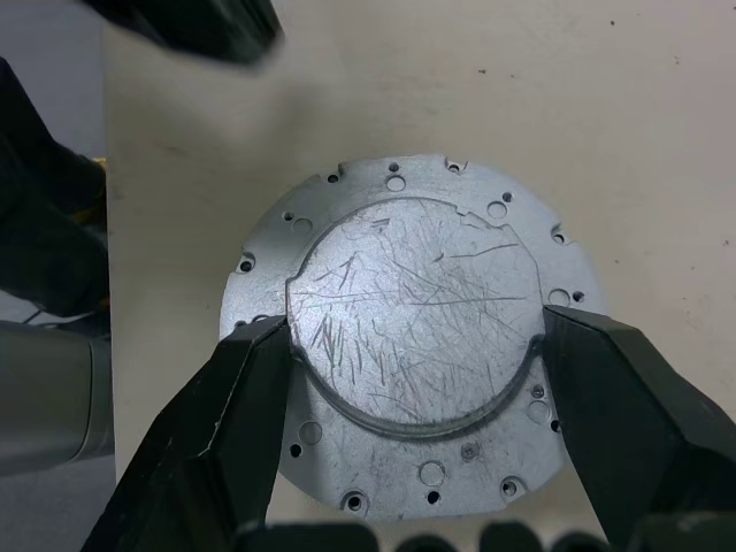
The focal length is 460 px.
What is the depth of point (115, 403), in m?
0.127
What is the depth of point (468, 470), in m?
0.088
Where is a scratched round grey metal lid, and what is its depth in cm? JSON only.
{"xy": [416, 332], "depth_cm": 9.5}
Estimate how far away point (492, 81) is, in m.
0.169
